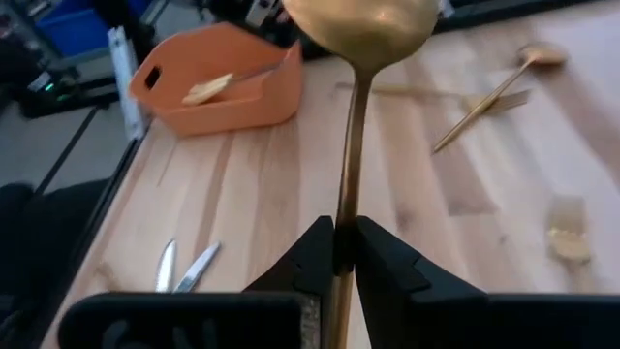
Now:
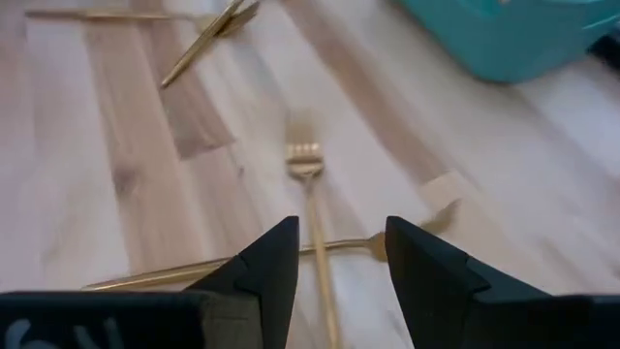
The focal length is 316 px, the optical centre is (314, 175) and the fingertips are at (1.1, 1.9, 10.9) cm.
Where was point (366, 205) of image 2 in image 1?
out of view
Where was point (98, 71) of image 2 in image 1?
[383, 132]
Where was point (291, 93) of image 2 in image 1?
[555, 178]
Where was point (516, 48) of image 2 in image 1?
out of view
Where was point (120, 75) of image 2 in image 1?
[400, 138]
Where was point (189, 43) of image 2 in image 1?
[456, 117]
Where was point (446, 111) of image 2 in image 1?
out of view
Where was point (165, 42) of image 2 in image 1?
[434, 114]
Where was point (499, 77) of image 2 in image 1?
out of view
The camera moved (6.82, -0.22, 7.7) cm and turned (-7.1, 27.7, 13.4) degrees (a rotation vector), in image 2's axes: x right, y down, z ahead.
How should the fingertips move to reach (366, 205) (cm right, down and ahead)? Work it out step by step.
Same point in image 1: out of view, so can't triangulate
Estimated depth: about 19.8 cm
Right of the camera = (x - centre x) * depth / focal length = (366 - 314) * 19.8 / 316 = 3.3 cm
Down from the camera = (y - centre y) * depth / focal length = (205 - 175) * 19.8 / 316 = 1.9 cm
From the fingertips = (right, down, depth) - fingertips = (3.3, 1.9, 19.8) - (1.1, 1.9, 10.9) = (2.2, 0.0, 8.9) cm
Is that point where the fingertips would close? no
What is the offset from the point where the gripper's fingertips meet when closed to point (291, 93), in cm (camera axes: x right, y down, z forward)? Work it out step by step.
Same point in image 1: (555, 178)
Lens distortion: small
Corrected for the turn = (555, 178) rotated by (7.1, -27.7, -13.4) degrees = (362, 111)
Shift in x = 362 - 291 = 71 px
Pixels from centre = 362 - 314 = 48 px
Depth = (focal length * move right - pixels from centre * move ahead) / shift = (316 * 6.82 - 48 * 7.7) / 71 = (2155.12 - 369.6) / 71 = 1785.52 / 71 = 25.1 cm
Right of the camera = (x - centre x) * depth / focal length = (291 - 314) * 25.1 / 316 = -1.8 cm
Down from the camera = (y - centre y) * depth / focal length = (93 - 175) * 25.1 / 316 = -6.5 cm
From the fingertips = (right, down, depth) - fingertips = (-1.8, -6.5, 25.1) - (1.1, 1.9, 10.9) = (-2.9, -8.4, 14.2) cm
Is that point where the fingertips would close? no
